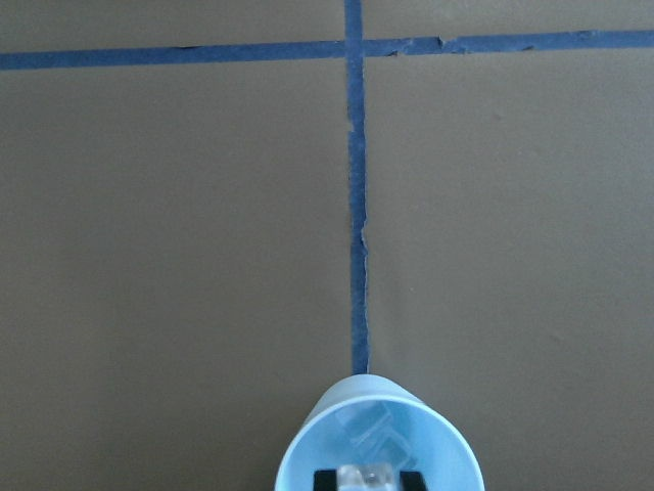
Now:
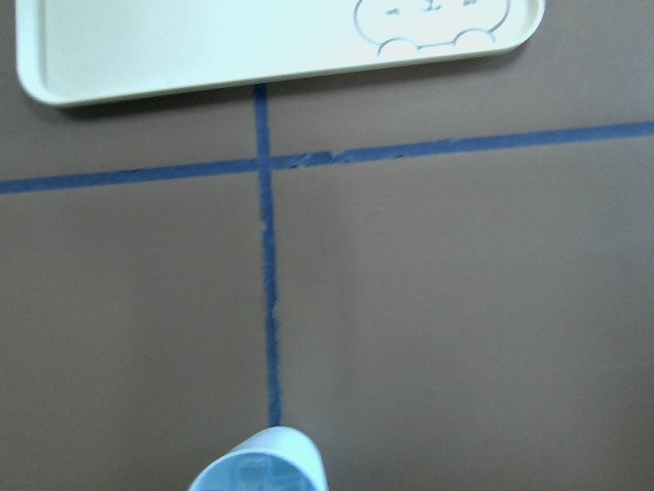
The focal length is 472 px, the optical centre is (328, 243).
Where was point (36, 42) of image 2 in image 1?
out of view
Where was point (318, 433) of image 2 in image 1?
[414, 384]
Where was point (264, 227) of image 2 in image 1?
[352, 128]
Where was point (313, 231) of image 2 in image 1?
[414, 136]
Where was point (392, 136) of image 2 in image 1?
[519, 22]
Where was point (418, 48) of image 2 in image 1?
out of view
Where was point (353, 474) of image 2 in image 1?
hidden
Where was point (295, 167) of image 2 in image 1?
[394, 54]
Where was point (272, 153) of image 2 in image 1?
[365, 36]
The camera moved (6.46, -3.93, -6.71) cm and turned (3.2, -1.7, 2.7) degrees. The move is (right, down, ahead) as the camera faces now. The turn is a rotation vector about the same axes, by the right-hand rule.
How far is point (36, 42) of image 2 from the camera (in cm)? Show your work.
Match in image 1: out of view, so can't triangulate
Depth: about 35.8 cm
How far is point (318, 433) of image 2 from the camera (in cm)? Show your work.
Match in image 1: (414, 384)
Lens distortion: small
Without the rotation = (414, 384) rotated by (-3.2, 1.7, -2.7) degrees = (438, 410)
Shift in x = 438 - 318 = 120 px
Pixels from centre = 438 - 328 = 110 px
Depth = (focal length * move right - pixels from centre * move ahead) / shift = (472 * 6.46 - 110 * (-6.71)) / 120 = (3049.12 - (-738.1)) / 120 = 3787.22 / 120 = 31.6 cm
